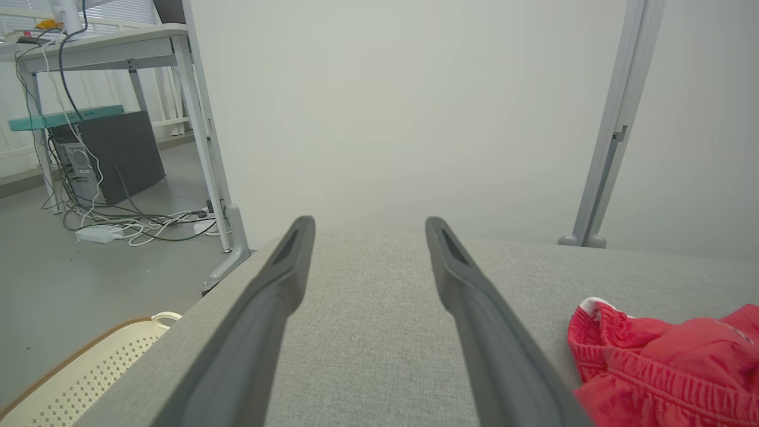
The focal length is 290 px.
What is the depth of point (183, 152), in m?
2.55
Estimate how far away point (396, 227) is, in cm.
78.2
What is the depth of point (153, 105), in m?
2.70
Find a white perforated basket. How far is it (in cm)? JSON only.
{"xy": [104, 360], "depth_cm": 52.1}
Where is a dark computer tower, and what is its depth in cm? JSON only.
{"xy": [117, 135], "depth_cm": 147.9}
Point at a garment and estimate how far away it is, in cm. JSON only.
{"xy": [670, 374], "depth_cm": 15.8}
